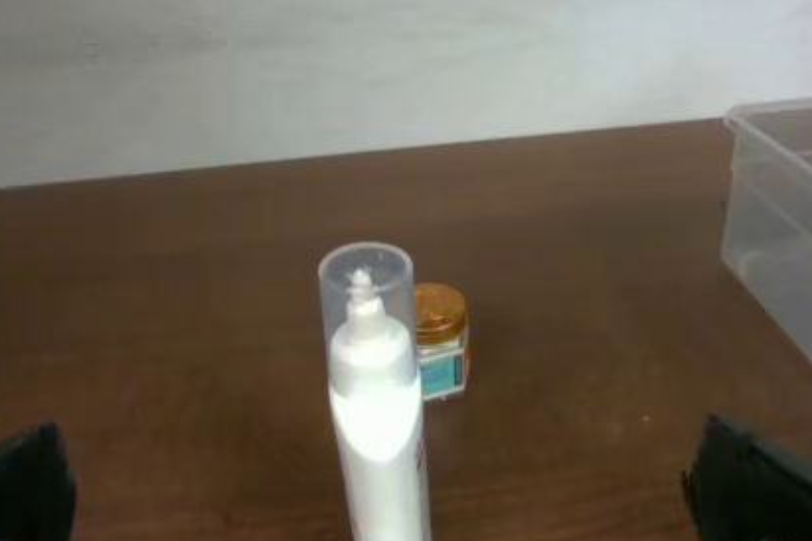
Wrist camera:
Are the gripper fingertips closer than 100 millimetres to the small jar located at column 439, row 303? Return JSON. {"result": false}
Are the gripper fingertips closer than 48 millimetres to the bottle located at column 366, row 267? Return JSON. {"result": false}
